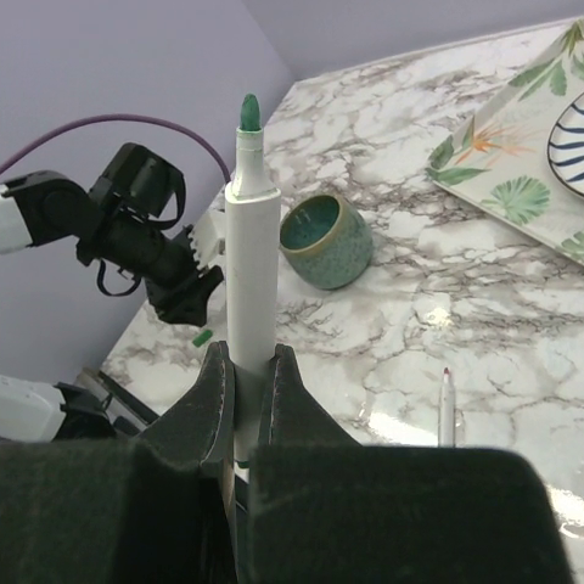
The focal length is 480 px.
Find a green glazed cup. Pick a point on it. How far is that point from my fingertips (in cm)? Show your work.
Where the fingertips would meet: pixel (257, 358), depth ≈ 14.9 cm
Green glazed cup: pixel (326, 243), depth ≈ 53.5 cm
Forward = object depth - fingertip depth = 53.5 - 14.9 = 38.6 cm
Right of the fingertips ≈ 6.2 cm
Down from the fingertips ≈ -7.6 cm
Straight-line distance = √(forward² + right² + down²) = √(38.6² + 6.2² + (-7.6)²) = 39.8 cm
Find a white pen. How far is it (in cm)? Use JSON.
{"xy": [448, 389], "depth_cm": 44.2}
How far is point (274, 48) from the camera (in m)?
0.991
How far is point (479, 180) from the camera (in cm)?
55.5
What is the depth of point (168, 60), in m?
0.850
